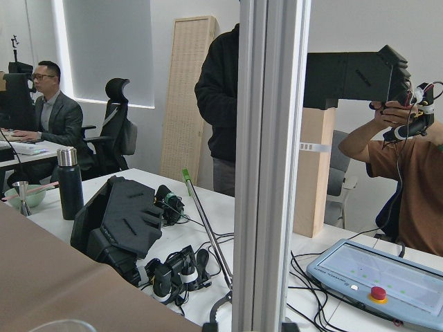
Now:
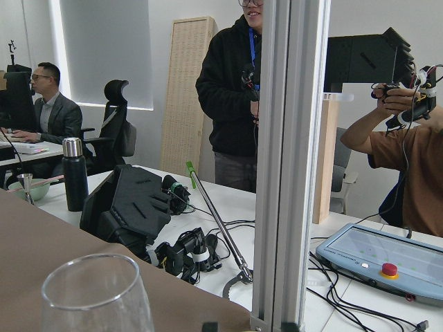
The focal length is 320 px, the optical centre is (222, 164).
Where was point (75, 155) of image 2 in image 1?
[69, 164]
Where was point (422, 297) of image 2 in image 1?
[409, 324]
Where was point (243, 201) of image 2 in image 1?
hidden
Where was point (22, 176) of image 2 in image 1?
[18, 183]
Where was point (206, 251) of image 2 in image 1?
[194, 271]
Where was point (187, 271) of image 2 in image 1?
[175, 290]
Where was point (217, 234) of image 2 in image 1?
[208, 248]
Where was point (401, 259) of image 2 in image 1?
[391, 280]
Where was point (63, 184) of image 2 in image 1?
[59, 191]
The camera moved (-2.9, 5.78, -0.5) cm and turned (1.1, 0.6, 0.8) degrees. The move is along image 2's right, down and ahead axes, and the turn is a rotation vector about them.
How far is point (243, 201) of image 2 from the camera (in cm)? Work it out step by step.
Match in image 1: hidden, so can't triangulate
Depth by eye ≈ 117.7 cm
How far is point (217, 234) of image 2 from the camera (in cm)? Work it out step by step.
Match in image 1: (208, 248)
Lens distortion: small
Without the rotation = (208, 248) rotated by (-1.1, -0.6, -0.8) degrees = (206, 255)
Shift in y = 255 - 234 = 21 px
Pixels from centre = 255 - 164 = 91 px
Depth = (focal length · move down - pixels from centre · move ahead) / shift = (320 · 5.78 - 91 · (-0.5)) / 21 = (1849.6 - (-45.5)) / 21 = 1895.1 / 21 = 90.2 cm
